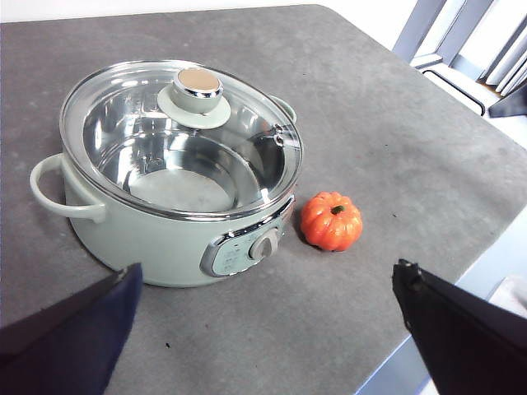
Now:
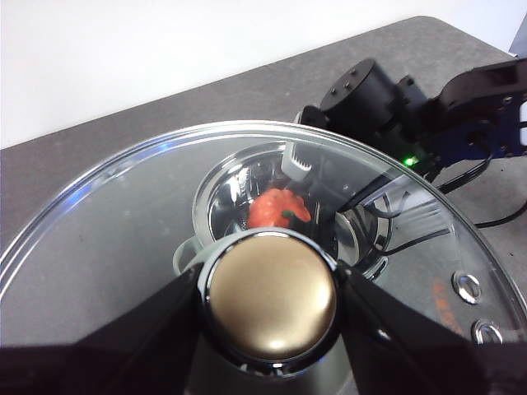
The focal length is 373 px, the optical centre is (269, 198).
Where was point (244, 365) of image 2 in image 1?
moved
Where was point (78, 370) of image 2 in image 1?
on the gripper
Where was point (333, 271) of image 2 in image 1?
moved
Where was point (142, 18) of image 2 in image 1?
out of view
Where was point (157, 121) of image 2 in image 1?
[20, 45]
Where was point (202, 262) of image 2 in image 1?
moved
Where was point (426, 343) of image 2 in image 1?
on the gripper
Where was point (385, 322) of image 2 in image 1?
on the gripper
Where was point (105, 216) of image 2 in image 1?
out of view
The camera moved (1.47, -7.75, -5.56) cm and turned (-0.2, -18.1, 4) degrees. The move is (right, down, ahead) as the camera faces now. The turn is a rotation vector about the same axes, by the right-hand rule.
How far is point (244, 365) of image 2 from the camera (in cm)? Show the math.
Match in image 1: it moved, so can't triangulate
Depth by eye ~ 10.1 cm
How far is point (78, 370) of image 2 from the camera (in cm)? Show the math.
Match in image 1: it moves with the camera, so can't triangulate
Depth by eye ~ 6.1 cm
